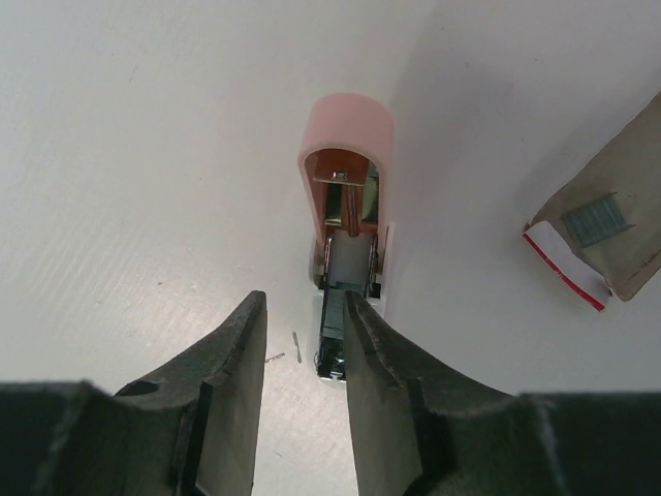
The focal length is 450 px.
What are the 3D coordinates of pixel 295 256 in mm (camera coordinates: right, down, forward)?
(-14, 3, 175)

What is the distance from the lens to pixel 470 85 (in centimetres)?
16.1

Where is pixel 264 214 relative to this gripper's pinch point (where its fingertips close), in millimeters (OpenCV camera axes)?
(-17, -31, 27)

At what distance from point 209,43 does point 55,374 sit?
163 millimetres

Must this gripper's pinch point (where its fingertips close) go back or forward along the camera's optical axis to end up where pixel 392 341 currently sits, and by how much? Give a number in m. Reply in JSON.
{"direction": "back", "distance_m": 0.050}

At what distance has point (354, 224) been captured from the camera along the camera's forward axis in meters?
0.14

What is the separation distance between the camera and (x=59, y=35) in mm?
186

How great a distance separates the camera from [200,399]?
63 millimetres

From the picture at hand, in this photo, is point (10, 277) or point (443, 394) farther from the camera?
point (10, 277)

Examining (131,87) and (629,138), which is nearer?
(629,138)

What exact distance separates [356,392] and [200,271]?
0.346ft

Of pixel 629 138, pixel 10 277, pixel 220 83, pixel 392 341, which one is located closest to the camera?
pixel 392 341

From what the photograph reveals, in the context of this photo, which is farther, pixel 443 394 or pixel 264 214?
pixel 264 214

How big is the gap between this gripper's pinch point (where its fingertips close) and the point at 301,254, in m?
0.03

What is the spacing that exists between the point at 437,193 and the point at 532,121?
0.133 ft

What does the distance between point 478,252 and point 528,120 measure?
49 millimetres

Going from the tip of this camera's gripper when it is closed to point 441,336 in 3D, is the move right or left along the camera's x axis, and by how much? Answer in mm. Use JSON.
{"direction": "right", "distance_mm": 50}

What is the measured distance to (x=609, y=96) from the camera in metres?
0.15

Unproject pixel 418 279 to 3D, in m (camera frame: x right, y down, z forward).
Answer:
(0.033, 0.012, 0.168)

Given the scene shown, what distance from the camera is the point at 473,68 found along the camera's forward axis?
6.31 inches

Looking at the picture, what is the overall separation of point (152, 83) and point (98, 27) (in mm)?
35

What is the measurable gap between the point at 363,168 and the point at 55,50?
0.16 meters

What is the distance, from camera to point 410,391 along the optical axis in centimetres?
7.0

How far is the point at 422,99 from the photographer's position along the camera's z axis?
0.16 meters

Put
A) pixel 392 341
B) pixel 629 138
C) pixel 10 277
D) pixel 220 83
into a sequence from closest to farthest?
pixel 392 341
pixel 629 138
pixel 220 83
pixel 10 277

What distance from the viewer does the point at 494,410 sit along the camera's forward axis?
37 mm

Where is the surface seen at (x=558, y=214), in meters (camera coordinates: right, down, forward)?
(0.078, -0.011, 0.155)
